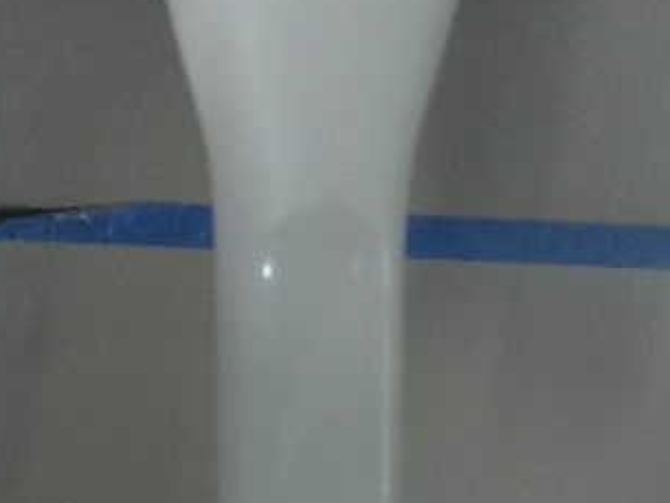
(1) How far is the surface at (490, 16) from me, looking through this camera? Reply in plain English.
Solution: Somewhere near 7.1in.
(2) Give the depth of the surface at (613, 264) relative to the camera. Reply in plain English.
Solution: It's about 8.4in away.
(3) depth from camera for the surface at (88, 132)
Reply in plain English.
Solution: 7.2in.
